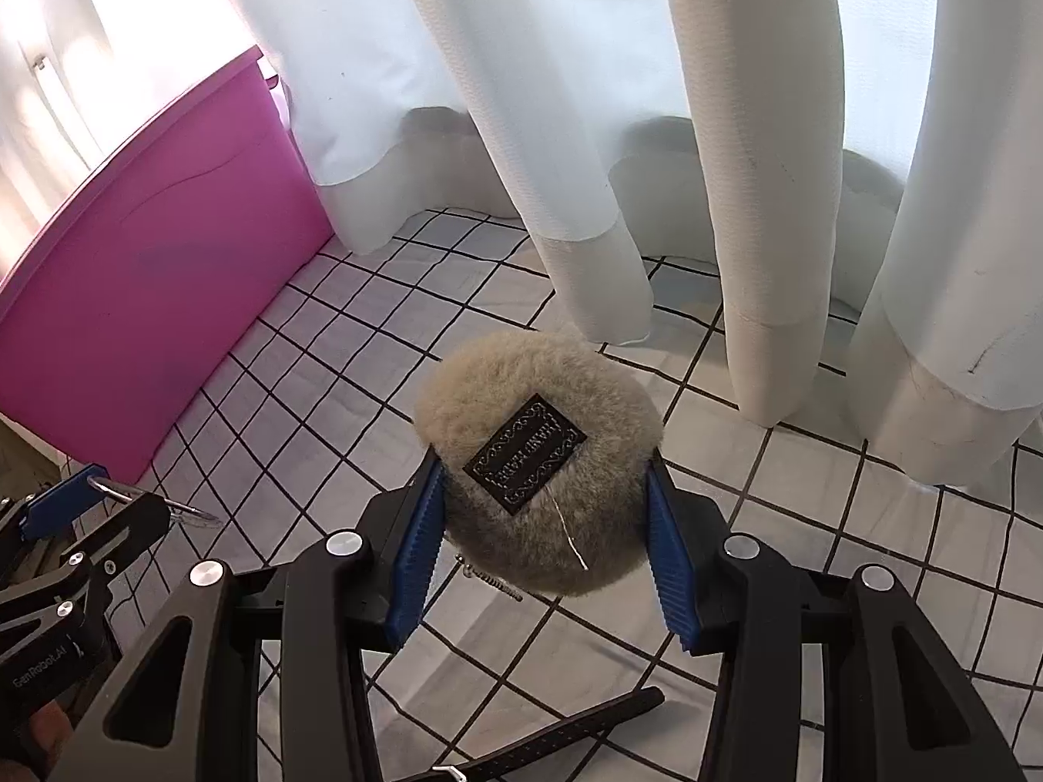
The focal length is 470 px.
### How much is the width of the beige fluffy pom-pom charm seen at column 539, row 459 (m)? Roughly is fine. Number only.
0.05

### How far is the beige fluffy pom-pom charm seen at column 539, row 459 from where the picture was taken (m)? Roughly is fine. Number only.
0.10

